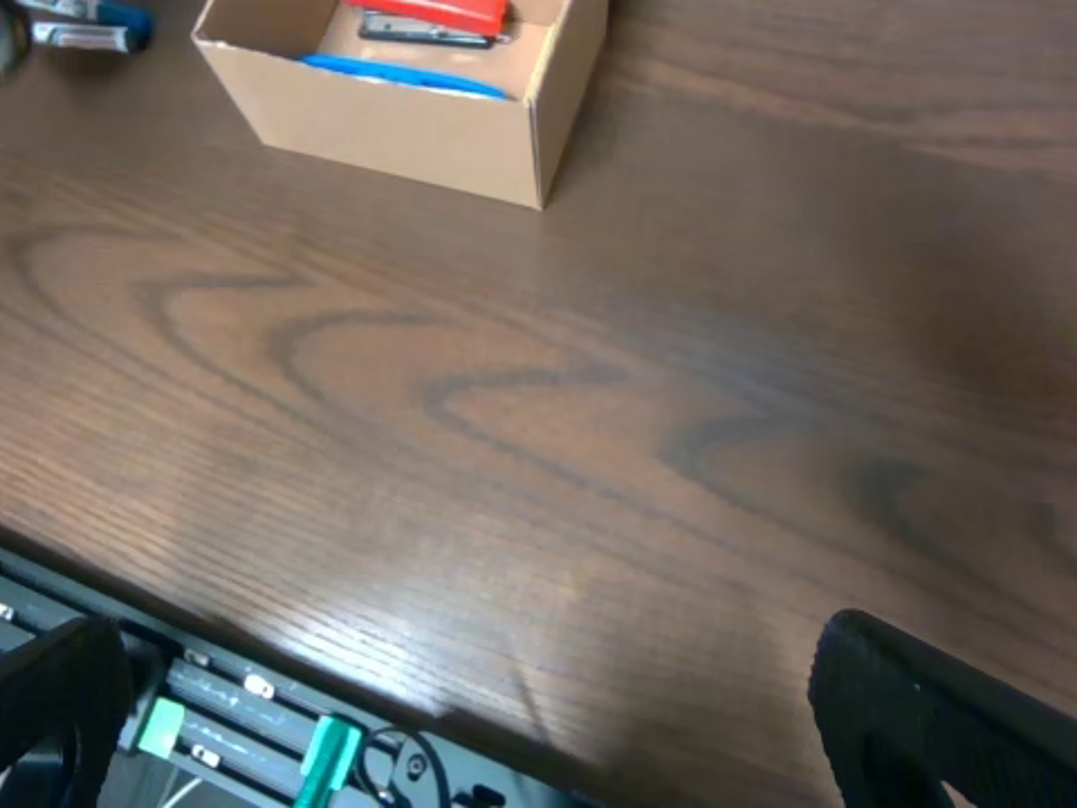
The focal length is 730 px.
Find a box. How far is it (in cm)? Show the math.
Position in the image: (472, 144)
Opposite edges: (238, 104), (577, 104)
Apparent size = 577 - 238 = 339 px
True size ≈ 19.7 cm
Distance = focal length * true size / apparent size = 730 * 19.7 / 339 = 42.4 cm
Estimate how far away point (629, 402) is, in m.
0.395
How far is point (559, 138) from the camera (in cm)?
42.1
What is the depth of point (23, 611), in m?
0.391
